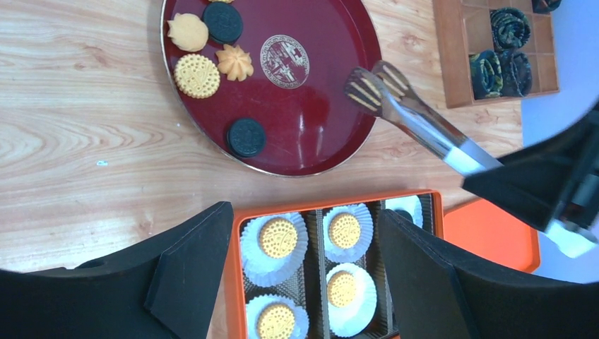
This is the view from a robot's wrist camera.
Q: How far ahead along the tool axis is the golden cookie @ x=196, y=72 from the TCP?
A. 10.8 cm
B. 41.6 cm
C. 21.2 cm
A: C.
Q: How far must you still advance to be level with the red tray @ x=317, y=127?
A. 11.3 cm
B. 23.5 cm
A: B.
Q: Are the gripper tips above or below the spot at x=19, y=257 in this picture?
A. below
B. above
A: B.
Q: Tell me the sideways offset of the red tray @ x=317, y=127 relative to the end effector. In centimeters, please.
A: right by 1.3 cm
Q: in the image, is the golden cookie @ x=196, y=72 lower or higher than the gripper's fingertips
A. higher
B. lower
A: A.
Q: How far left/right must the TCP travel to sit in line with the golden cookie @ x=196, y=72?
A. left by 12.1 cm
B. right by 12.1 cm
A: A.
